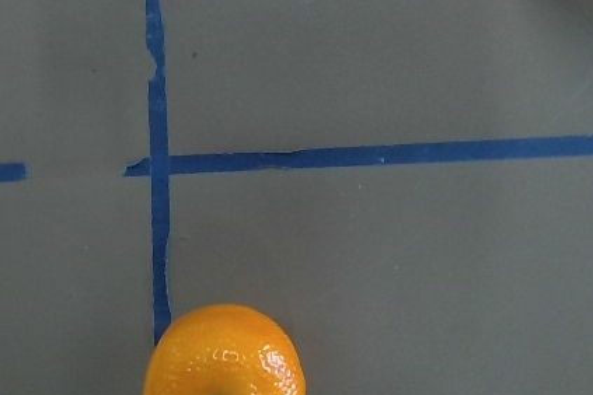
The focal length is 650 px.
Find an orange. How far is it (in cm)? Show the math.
Location: (226, 380)
Endpoints: (146, 375), (303, 375)
Size in the image = 303 − 146 = 157 px
True size ≈ 6.9 cm
Distance from the camera = focal length × true size ÷ size in the image = 650 × 6.9 ÷ 157 = 28.6 cm
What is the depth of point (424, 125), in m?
0.326
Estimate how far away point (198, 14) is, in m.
0.345
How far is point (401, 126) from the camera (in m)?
0.327
